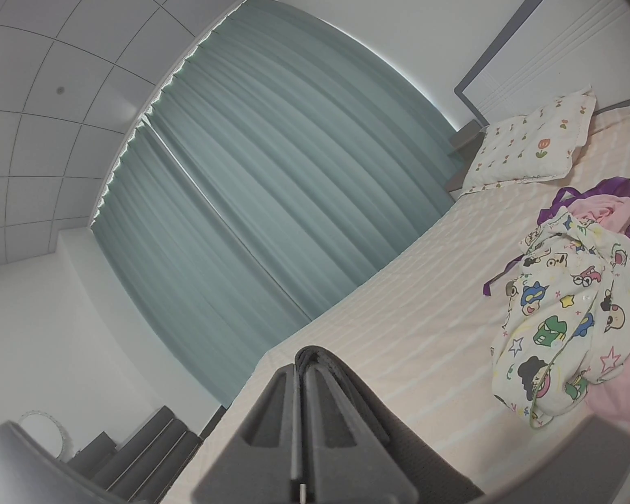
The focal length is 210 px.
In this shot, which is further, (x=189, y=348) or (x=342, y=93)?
(x=189, y=348)

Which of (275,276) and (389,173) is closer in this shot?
(389,173)

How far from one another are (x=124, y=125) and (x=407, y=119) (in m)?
2.586

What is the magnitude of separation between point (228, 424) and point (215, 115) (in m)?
2.044

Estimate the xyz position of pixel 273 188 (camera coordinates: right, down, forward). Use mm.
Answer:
(-294, -461, 1466)

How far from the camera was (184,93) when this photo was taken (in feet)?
4.660

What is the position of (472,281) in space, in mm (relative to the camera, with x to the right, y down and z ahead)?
(401, 72, 465)

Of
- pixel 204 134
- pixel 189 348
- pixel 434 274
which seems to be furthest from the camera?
pixel 189 348

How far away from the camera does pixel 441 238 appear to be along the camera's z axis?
2.693ft

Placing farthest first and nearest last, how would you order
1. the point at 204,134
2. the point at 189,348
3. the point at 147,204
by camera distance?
the point at 189,348, the point at 147,204, the point at 204,134

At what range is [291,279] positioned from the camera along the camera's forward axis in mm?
1560

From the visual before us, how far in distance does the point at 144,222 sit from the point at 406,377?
7.739 ft

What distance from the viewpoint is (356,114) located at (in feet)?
4.290

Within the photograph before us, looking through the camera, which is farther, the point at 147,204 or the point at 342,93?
the point at 147,204

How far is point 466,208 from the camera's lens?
824 mm

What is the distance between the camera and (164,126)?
1.495 m

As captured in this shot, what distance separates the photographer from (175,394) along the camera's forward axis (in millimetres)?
1633

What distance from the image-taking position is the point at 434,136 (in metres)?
1.271

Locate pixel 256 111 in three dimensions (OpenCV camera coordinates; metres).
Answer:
(-0.427, -1.075, 1.382)

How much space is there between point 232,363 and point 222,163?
1818mm

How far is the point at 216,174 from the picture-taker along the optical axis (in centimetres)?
150.5

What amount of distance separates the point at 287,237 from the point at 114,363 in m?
2.124

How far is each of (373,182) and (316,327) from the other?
3.256 feet
